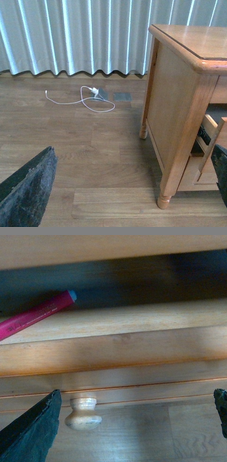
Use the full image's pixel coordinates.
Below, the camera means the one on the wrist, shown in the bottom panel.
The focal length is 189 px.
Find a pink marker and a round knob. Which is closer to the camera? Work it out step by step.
Pink marker: at (25, 320), depth: about 19.0 cm
Round knob: at (83, 414), depth: about 11.1 cm
Compare the depths: 11.1 < 19.0
Closer to the camera: round knob
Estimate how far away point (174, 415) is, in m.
0.436
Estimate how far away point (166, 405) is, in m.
0.446
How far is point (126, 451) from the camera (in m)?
0.415
